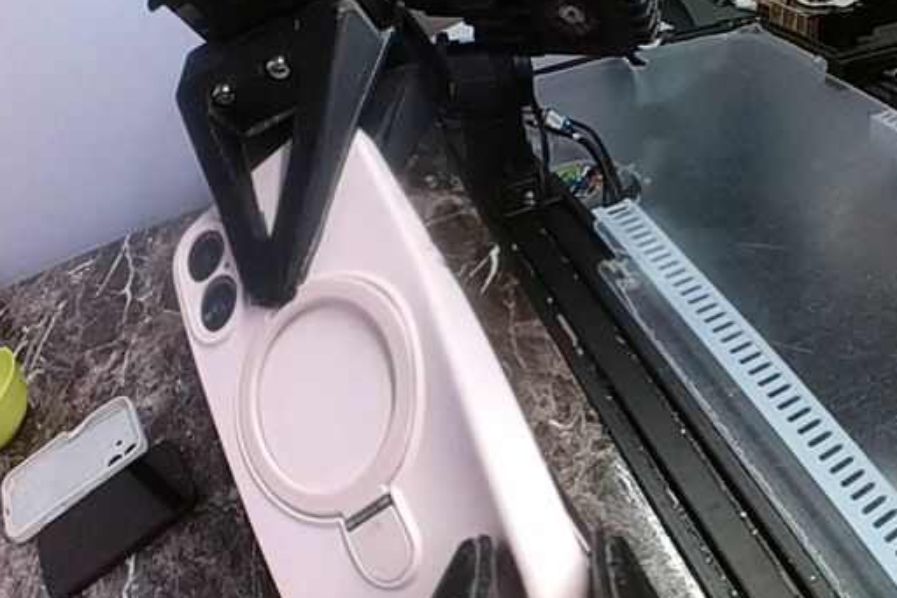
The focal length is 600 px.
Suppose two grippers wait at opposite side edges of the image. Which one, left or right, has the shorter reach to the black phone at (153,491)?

left

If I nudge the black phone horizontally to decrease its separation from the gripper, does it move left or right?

right

